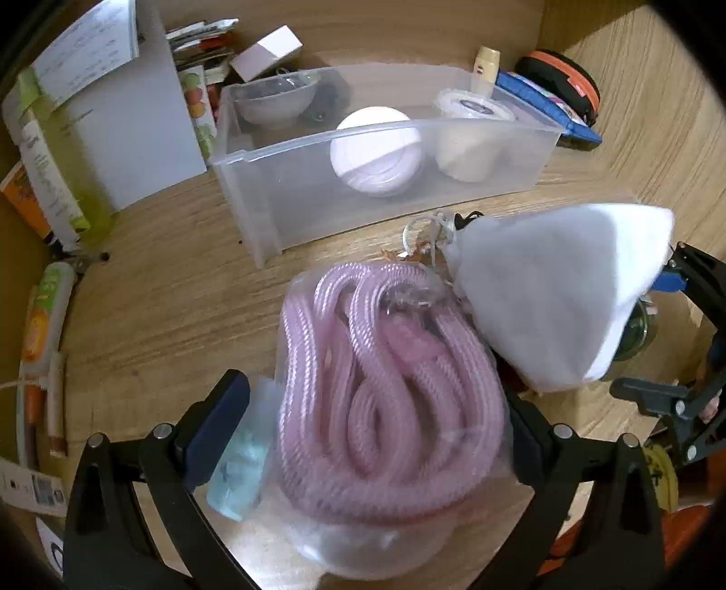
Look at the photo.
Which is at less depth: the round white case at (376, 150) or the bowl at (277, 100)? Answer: the round white case
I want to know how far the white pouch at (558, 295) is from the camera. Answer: approx. 82 millimetres
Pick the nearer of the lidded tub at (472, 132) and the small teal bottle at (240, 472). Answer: the small teal bottle
